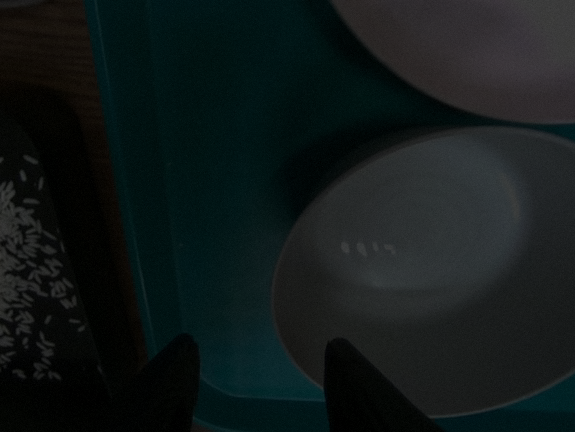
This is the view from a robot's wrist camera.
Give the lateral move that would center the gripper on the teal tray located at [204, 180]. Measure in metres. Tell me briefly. That's 0.025 m left.
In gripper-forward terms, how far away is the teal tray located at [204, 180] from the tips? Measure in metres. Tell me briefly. 0.086 m more.
